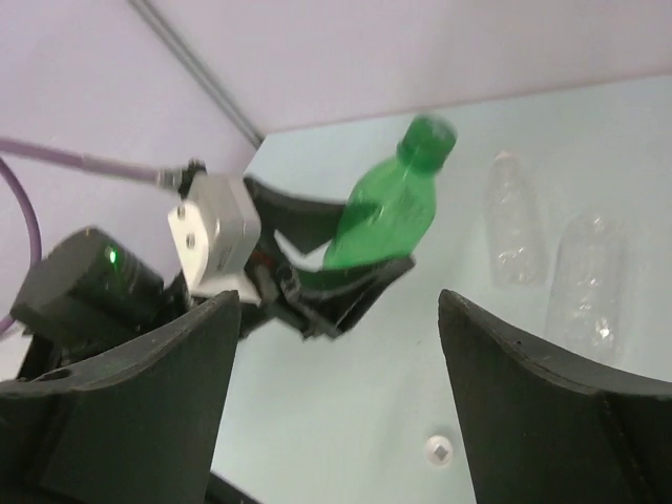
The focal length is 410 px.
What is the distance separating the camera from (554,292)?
46.8cm

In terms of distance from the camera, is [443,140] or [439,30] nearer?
[443,140]

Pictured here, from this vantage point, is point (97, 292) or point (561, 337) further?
point (561, 337)

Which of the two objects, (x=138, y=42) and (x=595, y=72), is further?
(x=138, y=42)

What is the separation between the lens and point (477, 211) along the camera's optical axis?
588mm

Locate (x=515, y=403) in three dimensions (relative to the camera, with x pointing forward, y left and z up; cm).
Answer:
(8.6, -3.7, -3.2)

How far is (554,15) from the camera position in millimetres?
562

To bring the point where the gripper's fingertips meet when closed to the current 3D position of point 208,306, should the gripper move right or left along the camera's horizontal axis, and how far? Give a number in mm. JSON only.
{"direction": "left", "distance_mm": 40}

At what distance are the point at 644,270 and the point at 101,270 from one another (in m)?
0.505

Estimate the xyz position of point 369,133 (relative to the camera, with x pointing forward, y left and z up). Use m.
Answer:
(0.829, -0.057, 0.243)

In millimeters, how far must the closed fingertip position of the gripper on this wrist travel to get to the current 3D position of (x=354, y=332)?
441

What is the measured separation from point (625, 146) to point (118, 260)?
0.595 metres

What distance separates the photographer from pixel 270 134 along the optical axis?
41.46 inches

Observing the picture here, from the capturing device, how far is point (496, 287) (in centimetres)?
51.1

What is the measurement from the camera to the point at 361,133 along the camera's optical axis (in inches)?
33.16

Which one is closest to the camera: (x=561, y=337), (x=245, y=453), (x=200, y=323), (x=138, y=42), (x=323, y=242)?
(x=200, y=323)

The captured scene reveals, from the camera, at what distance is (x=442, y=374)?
19.11 inches

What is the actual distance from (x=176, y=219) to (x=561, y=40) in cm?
62.5

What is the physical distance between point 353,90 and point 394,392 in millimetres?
600

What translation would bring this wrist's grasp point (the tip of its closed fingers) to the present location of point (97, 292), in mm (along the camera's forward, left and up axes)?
(77, 134, -4)

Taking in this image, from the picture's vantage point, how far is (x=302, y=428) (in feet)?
1.760

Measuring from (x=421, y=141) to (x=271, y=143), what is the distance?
83.3cm

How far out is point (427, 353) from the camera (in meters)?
0.508

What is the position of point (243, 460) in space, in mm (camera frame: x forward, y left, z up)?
(556, 133, -282)

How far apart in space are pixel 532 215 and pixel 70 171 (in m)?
0.796

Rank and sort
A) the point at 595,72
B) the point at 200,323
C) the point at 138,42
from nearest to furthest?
1. the point at 200,323
2. the point at 595,72
3. the point at 138,42

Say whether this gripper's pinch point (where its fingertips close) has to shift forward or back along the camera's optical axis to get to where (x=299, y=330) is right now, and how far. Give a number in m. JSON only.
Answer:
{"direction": "forward", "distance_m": 0.137}
